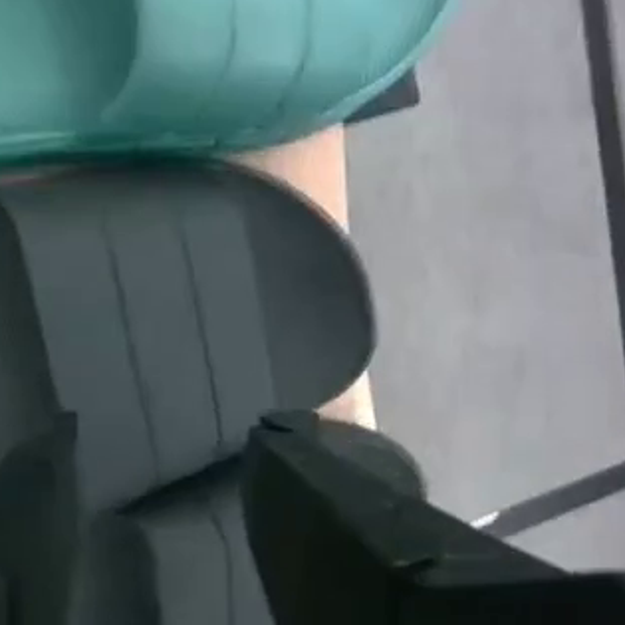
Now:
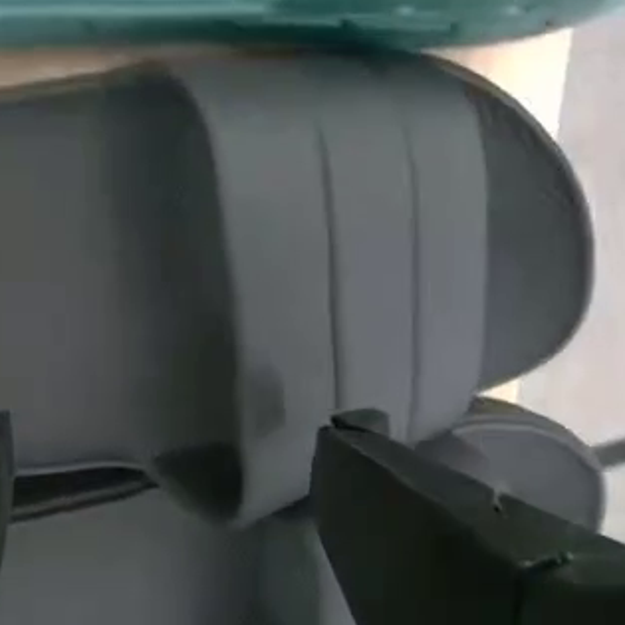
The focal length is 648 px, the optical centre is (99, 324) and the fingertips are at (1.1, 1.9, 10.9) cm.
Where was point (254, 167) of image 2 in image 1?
[58, 263]
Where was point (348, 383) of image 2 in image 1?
[158, 416]
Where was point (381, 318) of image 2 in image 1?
[176, 365]
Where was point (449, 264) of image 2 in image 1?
[225, 319]
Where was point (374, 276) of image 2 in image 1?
[164, 335]
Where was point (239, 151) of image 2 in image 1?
[45, 252]
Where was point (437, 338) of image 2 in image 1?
[226, 375]
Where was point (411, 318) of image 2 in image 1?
[201, 363]
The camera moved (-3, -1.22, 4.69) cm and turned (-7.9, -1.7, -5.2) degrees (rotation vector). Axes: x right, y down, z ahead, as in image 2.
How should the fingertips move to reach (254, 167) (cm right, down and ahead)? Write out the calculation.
Match in image 1: (58, 263)
Lens distortion: small
Corrected for the turn = (58, 263) rotated by (7.9, 1.7, 5.2) degrees = (86, 169)
Parallax in x = 86 - 254 = -168 px
Pixels from centre = 86 - 99 = -13 px
Depth = (focal length * move right - pixels from centre * move ahead) / parallax = (648 * (-3) - (-13) * 4.69) / (-168) = (-1944 - (-60.97)) / (-168) = -1883.03 / (-168) = 11.2 cm
Right of the camera = (x - centre x) * depth / focal length = (254 - 99) * 11.2 / 648 = 2.7 cm
Down from the camera = (y - centre y) * depth / focal length = (167 - 324) * 11.2 / 648 = -2.7 cm
From the fingertips = (right, down, depth) - fingertips = (2.7, -2.7, 11.2) - (1.1, 1.9, 10.9) = (1.6, -4.6, 0.3) cm
Is that point where the fingertips would close? no
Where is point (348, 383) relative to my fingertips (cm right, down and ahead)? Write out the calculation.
Match in image 1: (158, 416)
Lens distortion: small
Corrected for the turn = (158, 416) rotated by (7.9, 1.7, 5.2) degrees = (172, 332)
Parallax in x = 172 - 348 = -176 px
Pixels from centre = 172 - 99 = 73 px
Depth = (focal length * move right - pixels from centre * move ahead) / parallax = (648 * (-3) - 73 * 4.69) / (-176) = (-1944 - 342.37) / (-176) = -2286.37 / (-176) = 13.0 cm
Right of the camera = (x - centre x) * depth / focal length = (348 - 99) * 13.0 / 648 = 5.0 cm
Down from the camera = (y - centre y) * depth / focal length = (383 - 324) * 13.0 / 648 = 1.2 cm
From the fingertips = (right, down, depth) - fingertips = (5.0, 1.2, 13.0) - (1.1, 1.9, 10.9) = (3.9, -0.7, 2.1) cm
Is that point where the fingertips would close? no
